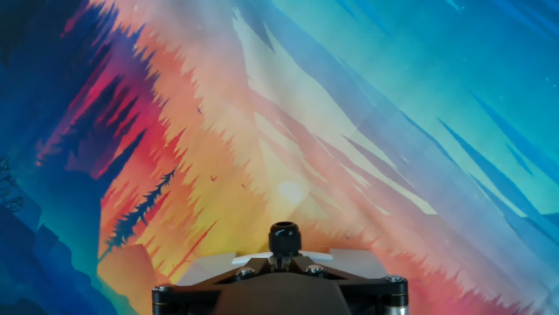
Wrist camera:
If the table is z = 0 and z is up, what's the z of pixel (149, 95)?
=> ~0 millimetres
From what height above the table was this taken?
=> ~347 millimetres
